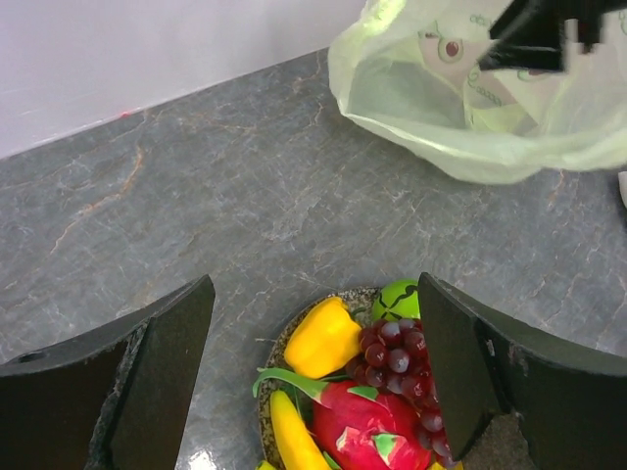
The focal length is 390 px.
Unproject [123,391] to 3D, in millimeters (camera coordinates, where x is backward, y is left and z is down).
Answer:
(-81, 42, 33)

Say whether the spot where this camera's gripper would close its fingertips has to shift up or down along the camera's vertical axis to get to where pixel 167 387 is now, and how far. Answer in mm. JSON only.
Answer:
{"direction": "down", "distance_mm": 23}

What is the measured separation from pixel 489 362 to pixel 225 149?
51.9 centimetres

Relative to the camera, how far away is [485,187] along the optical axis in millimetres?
606

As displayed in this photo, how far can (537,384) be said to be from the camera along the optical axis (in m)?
0.07

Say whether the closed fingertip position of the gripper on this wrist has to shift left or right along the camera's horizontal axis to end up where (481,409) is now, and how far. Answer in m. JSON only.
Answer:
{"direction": "right", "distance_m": 0.041}

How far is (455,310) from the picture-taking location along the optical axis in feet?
0.36

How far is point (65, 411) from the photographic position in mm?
62

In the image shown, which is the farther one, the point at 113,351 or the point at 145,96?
the point at 145,96

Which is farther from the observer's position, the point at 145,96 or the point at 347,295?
the point at 145,96

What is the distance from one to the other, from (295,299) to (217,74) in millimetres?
364

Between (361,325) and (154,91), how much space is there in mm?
433

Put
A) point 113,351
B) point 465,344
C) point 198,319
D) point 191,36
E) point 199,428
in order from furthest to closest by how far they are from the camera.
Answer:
point 191,36 > point 199,428 > point 198,319 > point 465,344 > point 113,351

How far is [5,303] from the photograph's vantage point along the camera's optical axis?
424 millimetres

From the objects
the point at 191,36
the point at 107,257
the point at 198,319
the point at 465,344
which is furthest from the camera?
the point at 191,36

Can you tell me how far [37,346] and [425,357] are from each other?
1.334 feet

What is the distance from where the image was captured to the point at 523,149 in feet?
1.36

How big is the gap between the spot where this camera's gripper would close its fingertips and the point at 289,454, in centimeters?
27.4

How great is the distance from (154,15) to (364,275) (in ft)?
1.36

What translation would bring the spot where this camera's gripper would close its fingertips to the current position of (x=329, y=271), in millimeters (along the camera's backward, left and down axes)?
(-356, -16, 28)

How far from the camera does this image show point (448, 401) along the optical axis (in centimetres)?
11.5

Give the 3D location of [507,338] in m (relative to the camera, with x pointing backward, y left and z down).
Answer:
(-0.084, -0.042, 0.023)

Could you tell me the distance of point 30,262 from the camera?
44.5 centimetres

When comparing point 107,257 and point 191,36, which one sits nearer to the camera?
point 107,257

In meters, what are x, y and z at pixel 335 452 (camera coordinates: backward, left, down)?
(-0.352, -0.015, 0.200)

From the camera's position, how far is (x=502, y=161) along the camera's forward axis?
433 mm

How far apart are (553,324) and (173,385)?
0.57 metres
